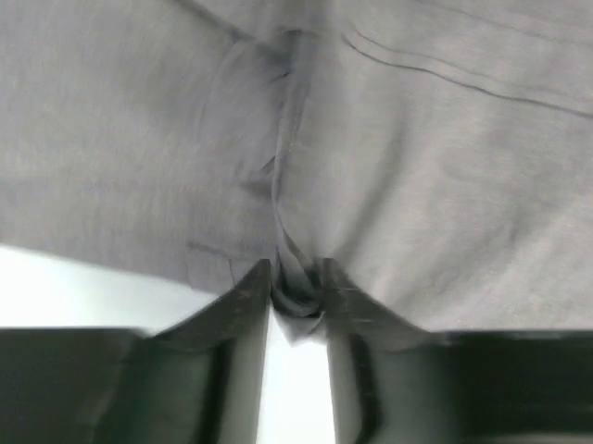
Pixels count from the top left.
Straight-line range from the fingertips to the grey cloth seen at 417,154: 75 millimetres.
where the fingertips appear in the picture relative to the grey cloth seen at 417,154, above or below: Below.
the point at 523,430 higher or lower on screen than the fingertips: Lower.
